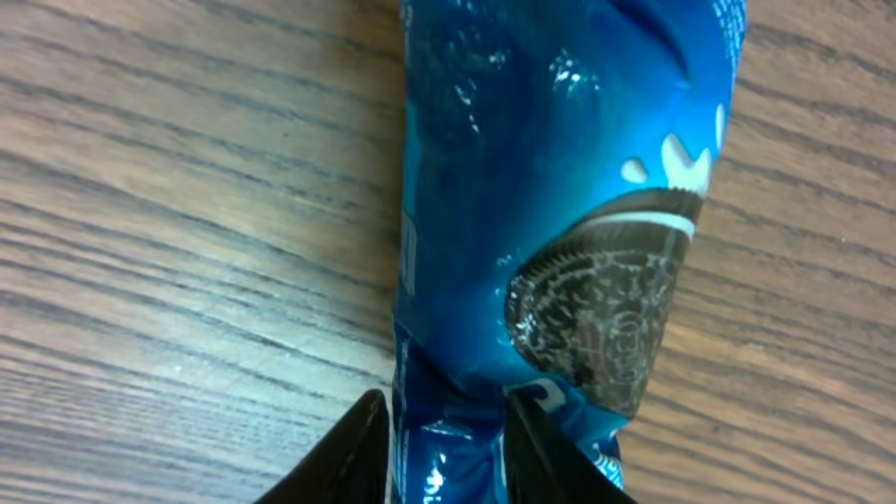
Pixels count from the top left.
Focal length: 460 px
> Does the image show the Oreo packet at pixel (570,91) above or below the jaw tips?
above
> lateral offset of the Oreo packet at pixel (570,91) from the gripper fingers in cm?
2.0 centimetres right
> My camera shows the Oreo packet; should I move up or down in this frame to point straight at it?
up
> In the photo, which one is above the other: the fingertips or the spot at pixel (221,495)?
the fingertips
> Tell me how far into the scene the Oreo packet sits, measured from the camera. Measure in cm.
roughly 7.1 centimetres
